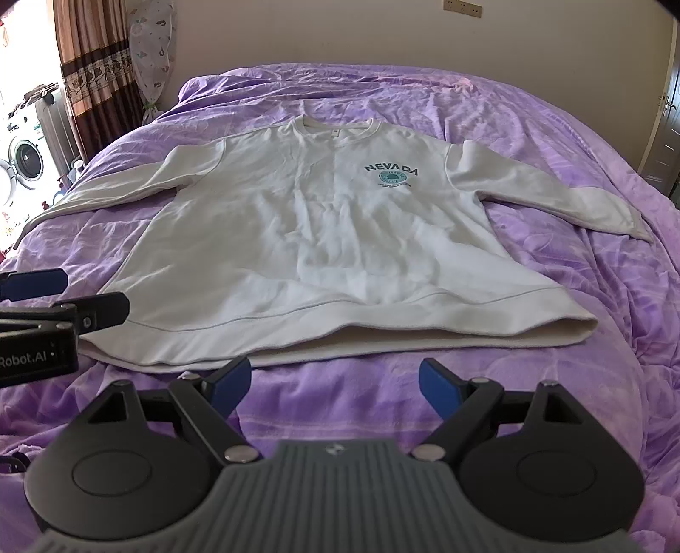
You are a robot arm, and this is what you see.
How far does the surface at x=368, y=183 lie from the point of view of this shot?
19.4 inches
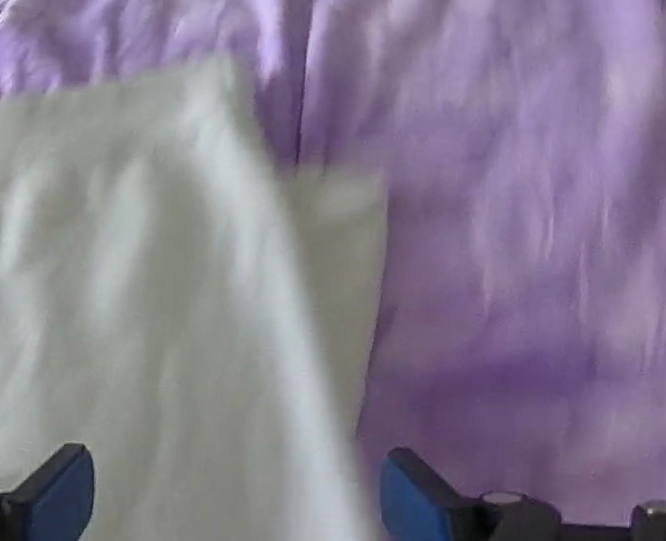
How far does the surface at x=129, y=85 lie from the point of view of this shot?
15.3 inches
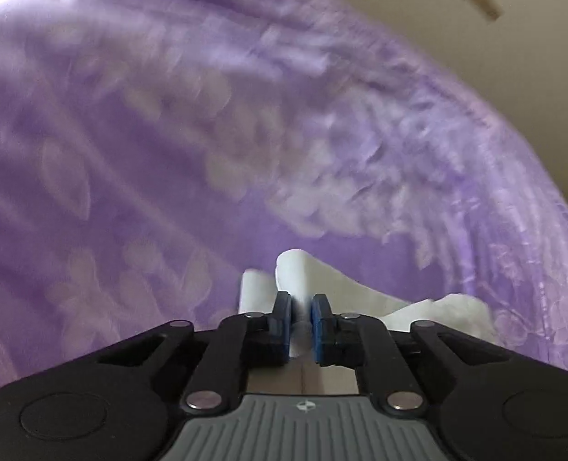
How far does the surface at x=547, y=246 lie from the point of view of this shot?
21.7 inches
